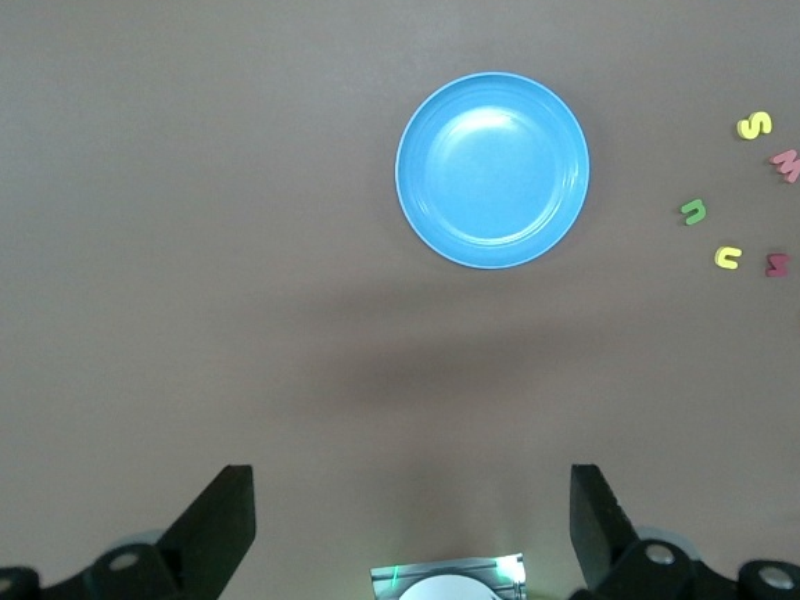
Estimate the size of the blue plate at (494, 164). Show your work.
Real span ≈ 19.6 cm
Opposite edges: (448, 258), (535, 83)
Span in pixels = √((535 − 448)² + (258 − 83)²) = 195 px
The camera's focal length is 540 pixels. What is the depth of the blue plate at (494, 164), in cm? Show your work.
Distance from the camera = focal length × real span / span in pixels = 540 × 19.6 / 195 = 54.3 cm
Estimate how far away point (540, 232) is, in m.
0.57
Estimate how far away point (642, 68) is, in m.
0.55
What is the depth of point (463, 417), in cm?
63.2
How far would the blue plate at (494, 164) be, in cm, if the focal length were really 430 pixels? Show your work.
Distance from the camera = focal length × real span / span in pixels = 430 × 19.6 / 195 = 43.2 cm
